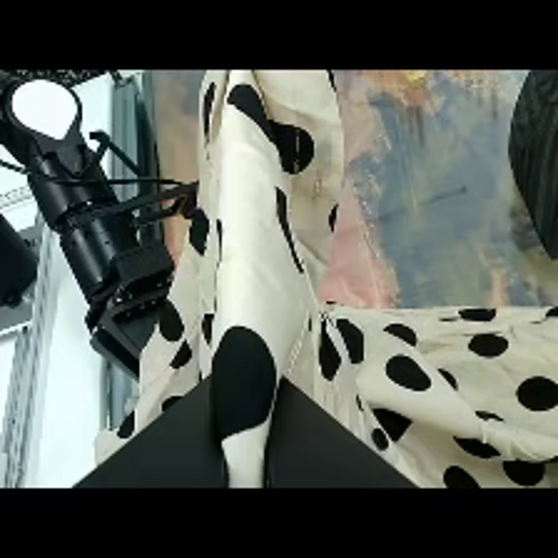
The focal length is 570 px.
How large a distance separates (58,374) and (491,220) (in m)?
0.479

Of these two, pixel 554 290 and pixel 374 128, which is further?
pixel 374 128

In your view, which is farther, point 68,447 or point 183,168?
point 183,168

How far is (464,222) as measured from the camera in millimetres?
567

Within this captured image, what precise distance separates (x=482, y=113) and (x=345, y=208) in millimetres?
202

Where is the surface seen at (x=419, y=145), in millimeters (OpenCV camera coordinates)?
(206, -189, 663)

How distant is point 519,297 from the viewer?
494 millimetres

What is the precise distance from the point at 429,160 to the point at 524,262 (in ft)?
0.600

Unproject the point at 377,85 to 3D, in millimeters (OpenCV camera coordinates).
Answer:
(183, -301, 772)

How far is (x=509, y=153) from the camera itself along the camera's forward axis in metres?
0.595

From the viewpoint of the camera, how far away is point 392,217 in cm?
60.1

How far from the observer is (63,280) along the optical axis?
0.737 m

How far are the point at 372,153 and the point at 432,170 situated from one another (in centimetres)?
8.2

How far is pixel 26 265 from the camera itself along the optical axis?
733mm

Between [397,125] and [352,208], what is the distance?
0.484 ft

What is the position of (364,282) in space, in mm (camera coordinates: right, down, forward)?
(119, -26, 554)

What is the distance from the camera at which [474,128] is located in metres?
0.653

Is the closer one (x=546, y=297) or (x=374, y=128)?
(x=546, y=297)

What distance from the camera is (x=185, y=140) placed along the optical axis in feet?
2.800

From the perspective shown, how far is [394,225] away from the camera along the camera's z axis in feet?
1.944

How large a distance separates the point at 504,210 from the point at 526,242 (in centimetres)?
5.0
